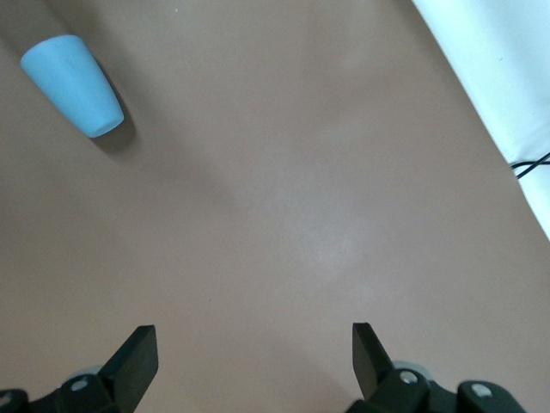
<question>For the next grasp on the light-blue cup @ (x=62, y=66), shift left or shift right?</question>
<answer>left</answer>
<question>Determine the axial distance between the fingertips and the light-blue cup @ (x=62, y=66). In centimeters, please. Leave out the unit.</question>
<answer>25</answer>
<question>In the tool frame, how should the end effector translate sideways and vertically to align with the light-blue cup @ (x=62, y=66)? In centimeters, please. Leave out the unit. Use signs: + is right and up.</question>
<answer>(-24, 20)</answer>
